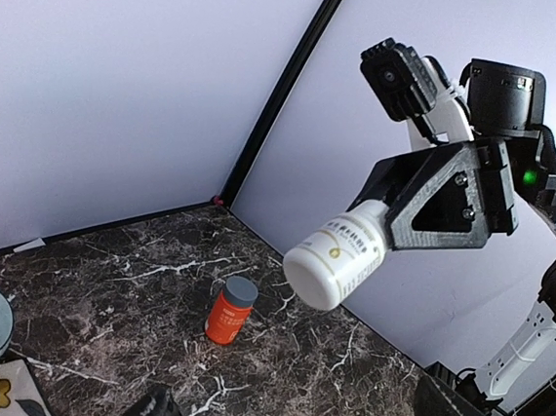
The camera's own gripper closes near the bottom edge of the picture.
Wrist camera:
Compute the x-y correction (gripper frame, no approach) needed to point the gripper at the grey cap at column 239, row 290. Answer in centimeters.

Move the gripper 8.0 cm to the left and 19.2 cm down.

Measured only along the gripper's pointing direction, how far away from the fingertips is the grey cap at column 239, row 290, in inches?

Approximately 13.0 in.

